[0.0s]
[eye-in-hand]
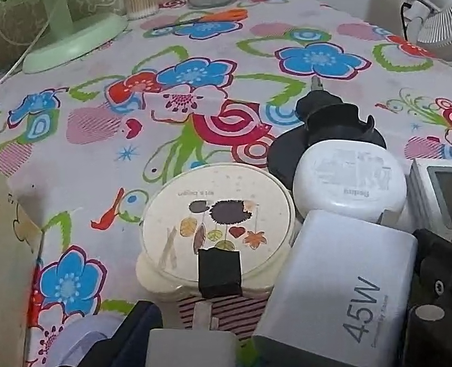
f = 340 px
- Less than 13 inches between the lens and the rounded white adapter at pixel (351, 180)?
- Yep
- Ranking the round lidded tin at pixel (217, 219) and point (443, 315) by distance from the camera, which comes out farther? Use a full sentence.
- Between the round lidded tin at pixel (217, 219) and point (443, 315), the more distant from the lens is the round lidded tin at pixel (217, 219).
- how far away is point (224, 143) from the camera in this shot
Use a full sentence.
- From the viewpoint of this photo, point (224, 143) is 8.3 inches away.
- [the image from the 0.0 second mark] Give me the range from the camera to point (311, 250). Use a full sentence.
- The camera is separated from point (311, 250) by 4.6 inches.
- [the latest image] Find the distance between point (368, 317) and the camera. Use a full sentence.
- The camera is separated from point (368, 317) by 3.7 inches.
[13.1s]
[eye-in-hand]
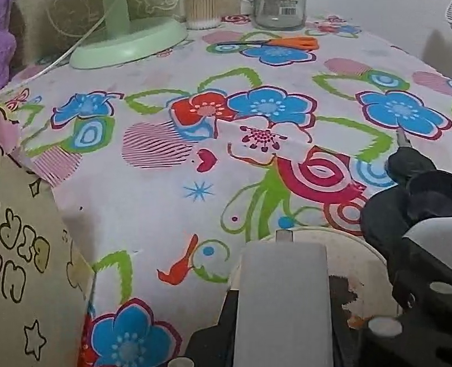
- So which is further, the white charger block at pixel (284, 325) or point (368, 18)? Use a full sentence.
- Of the two, the white charger block at pixel (284, 325) and point (368, 18), the farther is point (368, 18).
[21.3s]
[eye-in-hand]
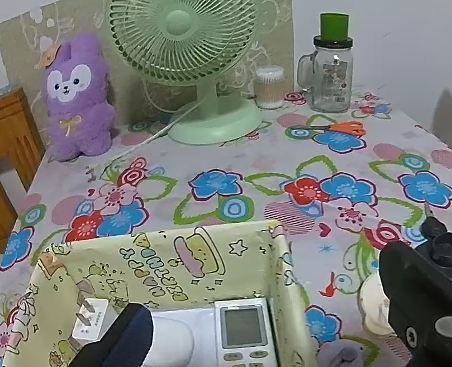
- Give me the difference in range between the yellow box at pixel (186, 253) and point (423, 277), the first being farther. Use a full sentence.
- The additional distance from the camera to the yellow box at pixel (186, 253), beyond point (423, 277), is 7.1 inches.
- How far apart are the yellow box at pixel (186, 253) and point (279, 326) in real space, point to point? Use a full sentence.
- The distance of the yellow box at pixel (186, 253) from point (279, 326) is about 3.4 inches.
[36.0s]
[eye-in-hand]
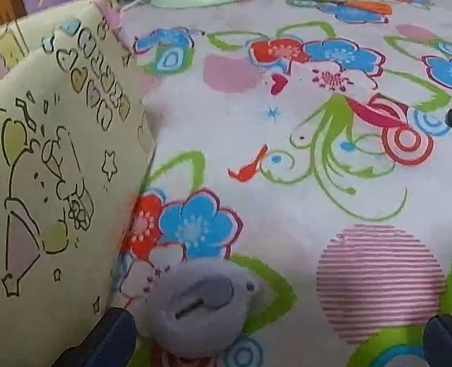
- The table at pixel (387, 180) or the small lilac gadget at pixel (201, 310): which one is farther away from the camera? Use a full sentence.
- Of the table at pixel (387, 180) and the small lilac gadget at pixel (201, 310), the one sitting further away is the table.
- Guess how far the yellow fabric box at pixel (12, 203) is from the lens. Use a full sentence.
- The distance between the lens and the yellow fabric box at pixel (12, 203) is 3.1 inches.
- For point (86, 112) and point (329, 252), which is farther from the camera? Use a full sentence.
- Comparing how far point (86, 112) and point (329, 252) are from the camera, the farther is point (329, 252).
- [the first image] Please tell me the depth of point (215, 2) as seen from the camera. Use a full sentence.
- The range from the camera to point (215, 2) is 18.2 inches.
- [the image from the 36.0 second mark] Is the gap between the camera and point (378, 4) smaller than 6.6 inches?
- Nope
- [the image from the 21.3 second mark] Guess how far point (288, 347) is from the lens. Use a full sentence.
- Point (288, 347) lies at roughly 7.3 inches from the camera.
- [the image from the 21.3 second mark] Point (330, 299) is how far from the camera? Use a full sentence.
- The distance between the camera and point (330, 299) comes out to 11.5 inches.
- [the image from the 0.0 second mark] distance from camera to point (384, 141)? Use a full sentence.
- The distance between the camera and point (384, 141) comes out to 7.4 inches.
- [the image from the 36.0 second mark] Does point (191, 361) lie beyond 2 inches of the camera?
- Yep
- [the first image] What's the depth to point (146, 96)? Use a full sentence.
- Seen from the camera, point (146, 96) lies at a depth of 10.7 inches.
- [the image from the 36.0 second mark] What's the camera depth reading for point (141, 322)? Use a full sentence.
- Point (141, 322) has a depth from the camera of 5.0 inches.
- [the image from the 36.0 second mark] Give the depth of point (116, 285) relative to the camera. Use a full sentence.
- From where the picture was taken, point (116, 285) is about 5.5 inches away.
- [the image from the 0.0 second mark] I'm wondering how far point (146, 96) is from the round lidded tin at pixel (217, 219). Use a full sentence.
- As the crow flies, the round lidded tin at pixel (217, 219) to point (146, 96) is 6.3 inches.
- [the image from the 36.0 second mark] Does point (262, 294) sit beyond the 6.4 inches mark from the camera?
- Nope
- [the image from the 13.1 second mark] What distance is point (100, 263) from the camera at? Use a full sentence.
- The camera depth at point (100, 263) is 6.3 inches.
